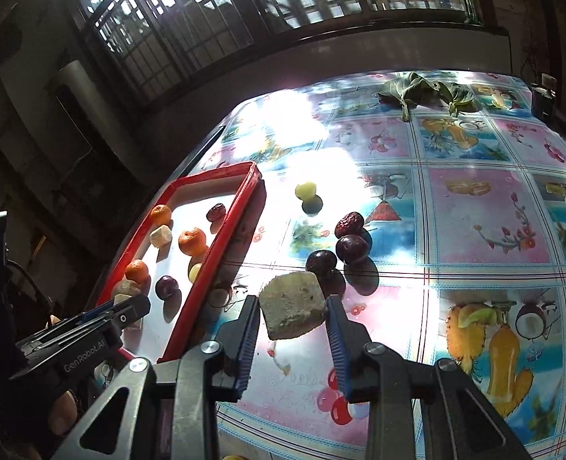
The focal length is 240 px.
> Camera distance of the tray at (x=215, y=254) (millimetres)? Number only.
249
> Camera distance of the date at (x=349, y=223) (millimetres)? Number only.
210
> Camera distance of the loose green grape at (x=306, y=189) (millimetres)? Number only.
267
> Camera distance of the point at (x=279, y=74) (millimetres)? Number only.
1165
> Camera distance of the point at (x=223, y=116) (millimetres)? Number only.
1444
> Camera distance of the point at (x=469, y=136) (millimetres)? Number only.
245
